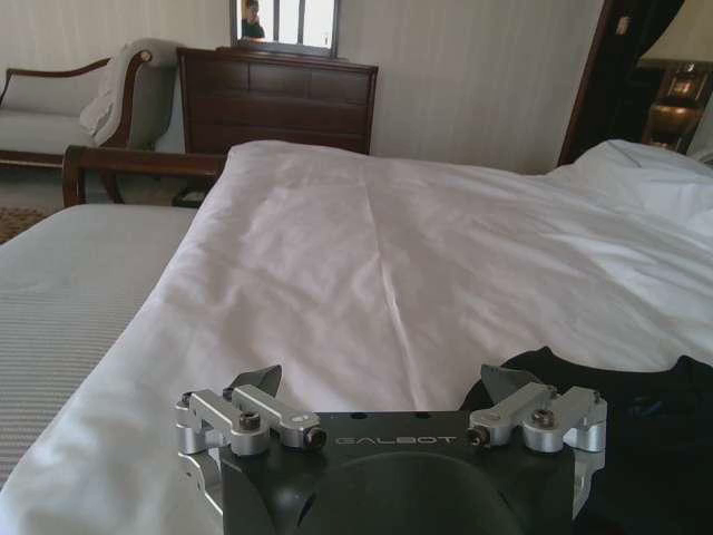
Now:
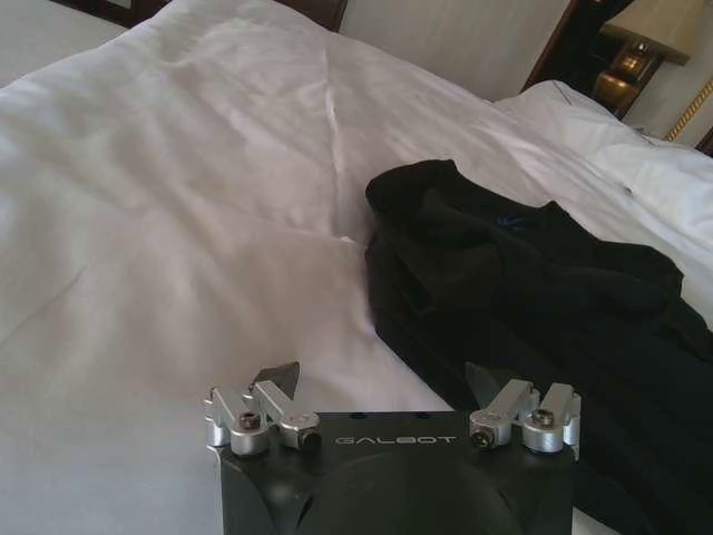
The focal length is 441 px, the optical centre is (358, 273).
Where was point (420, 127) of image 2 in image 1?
[491, 273]
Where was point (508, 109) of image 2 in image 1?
[565, 178]
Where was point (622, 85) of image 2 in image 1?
[680, 111]
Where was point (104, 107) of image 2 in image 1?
[155, 434]
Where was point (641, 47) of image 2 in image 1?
[690, 69]
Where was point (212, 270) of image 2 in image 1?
out of view
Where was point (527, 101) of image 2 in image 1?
[585, 168]
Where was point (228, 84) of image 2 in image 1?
[281, 307]
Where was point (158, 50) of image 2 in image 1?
[207, 286]
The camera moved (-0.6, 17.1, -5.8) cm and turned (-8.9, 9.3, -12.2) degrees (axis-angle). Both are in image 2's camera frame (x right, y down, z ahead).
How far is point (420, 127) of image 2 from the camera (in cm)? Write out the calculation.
In image 1: (491, 273)
Lens distortion: small
Corrected for the turn = (491, 273) rotated by (8.9, -9.3, 12.2) degrees = (421, 226)
Shift in y = 226 - 127 = 99 px
Pixels from centre = 226 - 273 = -47 px
Depth = (focal length * move down - pixels from centre * move ahead) / shift = (441 * 17.1 - (-47) * (-5.8)) / 99 = (7541.1 - 272.6) / 99 = 7268.5 / 99 = 73.4 cm
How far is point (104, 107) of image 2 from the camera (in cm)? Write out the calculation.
In image 1: (155, 434)
Lens distortion: small
Corrected for the turn = (155, 434) rotated by (8.9, -9.3, 12.2) degrees = (46, 316)
Shift in y = 316 - 107 = 209 px
Pixels from centre = 316 - 273 = 43 px
Depth = (focal length * move down - pixels from centre * move ahead) / shift = (441 * 17.1 - 43 * (-5.8)) / 209 = (7541.1 - (-249.4)) / 209 = 7790.5 / 209 = 37.3 cm
